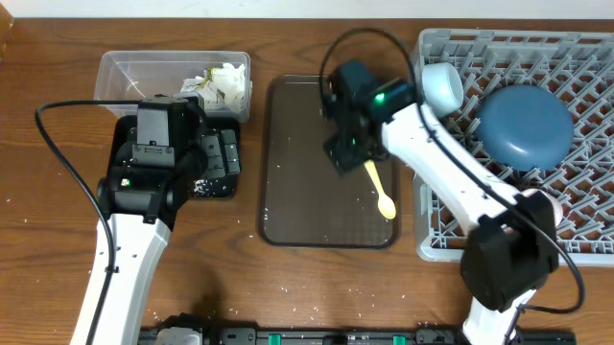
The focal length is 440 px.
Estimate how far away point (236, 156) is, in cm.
66.3
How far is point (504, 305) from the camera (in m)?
0.482
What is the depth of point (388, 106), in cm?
56.6
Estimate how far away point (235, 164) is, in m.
0.667
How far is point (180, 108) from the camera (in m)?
0.534
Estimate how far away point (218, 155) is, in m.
0.644
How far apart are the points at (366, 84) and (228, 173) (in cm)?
24.6
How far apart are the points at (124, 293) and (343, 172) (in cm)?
43.0
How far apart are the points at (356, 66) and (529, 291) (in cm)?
37.7
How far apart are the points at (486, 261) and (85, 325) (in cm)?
39.8
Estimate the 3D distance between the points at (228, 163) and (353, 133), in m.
0.203
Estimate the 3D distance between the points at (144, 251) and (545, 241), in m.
0.421
